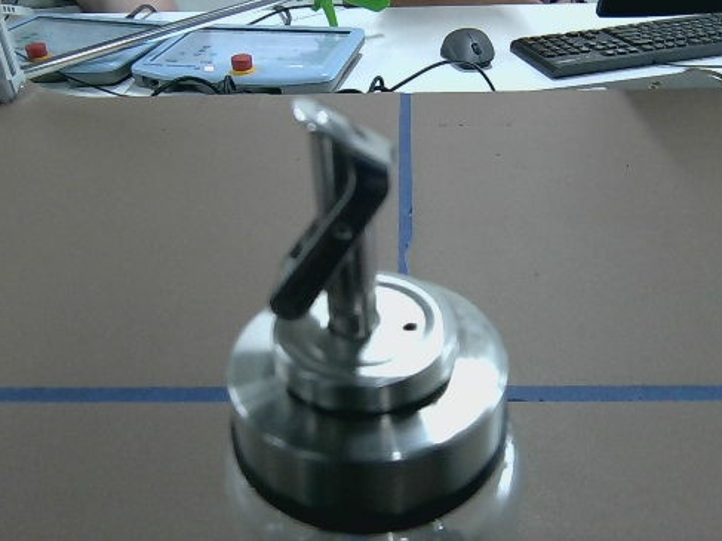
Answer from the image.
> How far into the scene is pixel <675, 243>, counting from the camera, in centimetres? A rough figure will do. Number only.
44
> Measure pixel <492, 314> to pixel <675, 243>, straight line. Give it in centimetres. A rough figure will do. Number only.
15
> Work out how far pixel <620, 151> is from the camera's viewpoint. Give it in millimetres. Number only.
551
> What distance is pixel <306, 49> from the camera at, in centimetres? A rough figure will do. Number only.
100
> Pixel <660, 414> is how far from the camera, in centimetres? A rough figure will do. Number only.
32
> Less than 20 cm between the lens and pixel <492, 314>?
No
